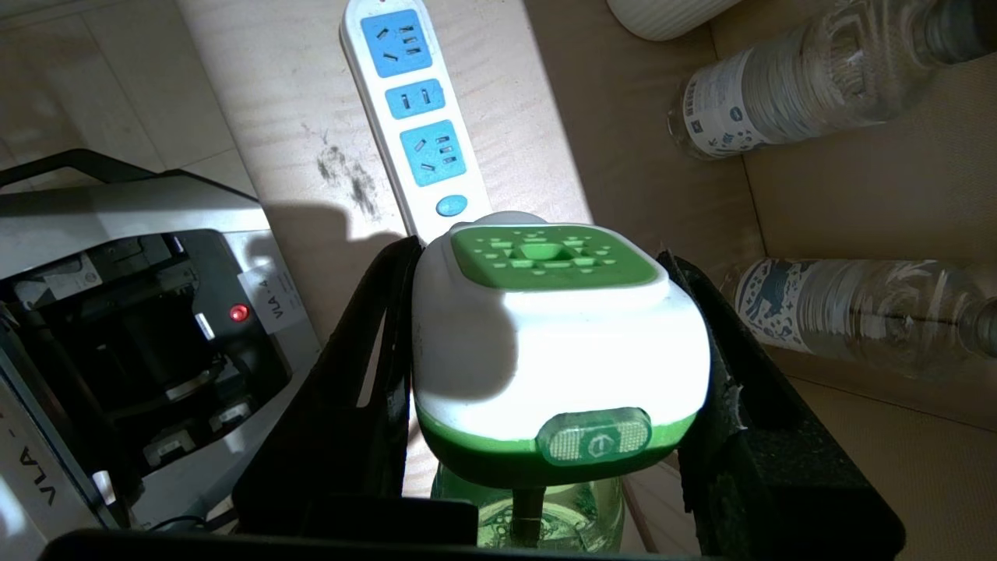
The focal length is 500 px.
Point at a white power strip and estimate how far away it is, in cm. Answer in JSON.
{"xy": [385, 29], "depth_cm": 29.0}
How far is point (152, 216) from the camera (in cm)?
73.4
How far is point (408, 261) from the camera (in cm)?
10.6
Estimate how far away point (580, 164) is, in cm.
36.6
